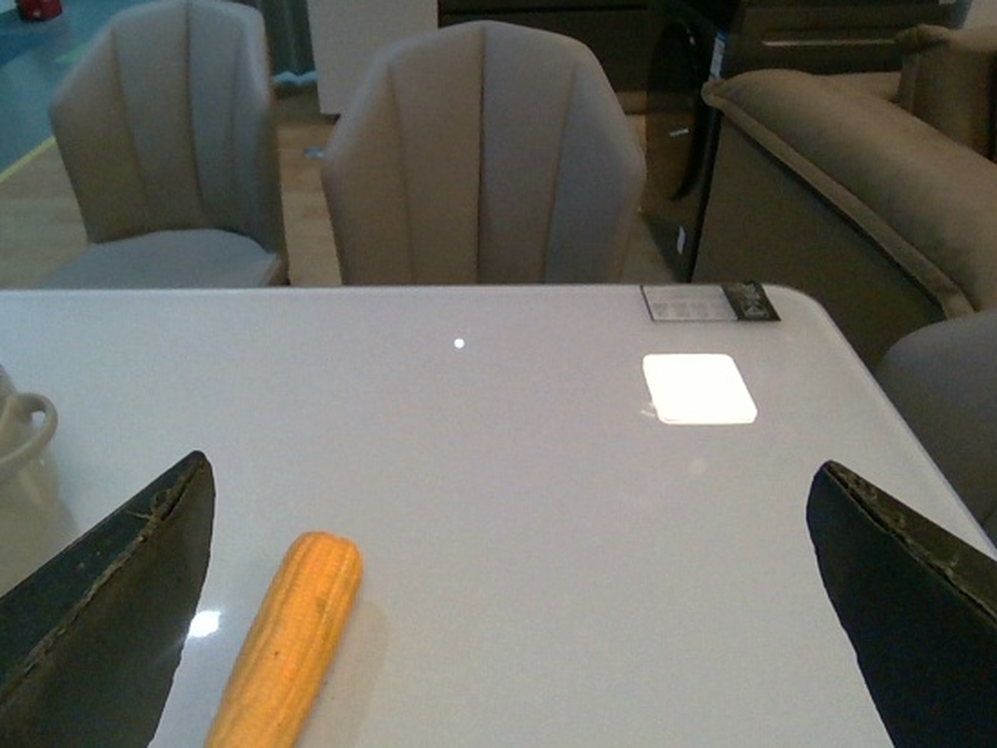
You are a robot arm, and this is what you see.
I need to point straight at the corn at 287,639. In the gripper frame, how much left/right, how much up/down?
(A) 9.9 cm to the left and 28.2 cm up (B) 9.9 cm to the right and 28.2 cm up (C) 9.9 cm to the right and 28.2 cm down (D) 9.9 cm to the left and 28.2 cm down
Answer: D
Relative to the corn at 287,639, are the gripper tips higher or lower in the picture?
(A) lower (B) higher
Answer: B
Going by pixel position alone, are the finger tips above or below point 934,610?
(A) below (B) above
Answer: B
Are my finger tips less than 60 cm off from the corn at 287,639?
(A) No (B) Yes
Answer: B
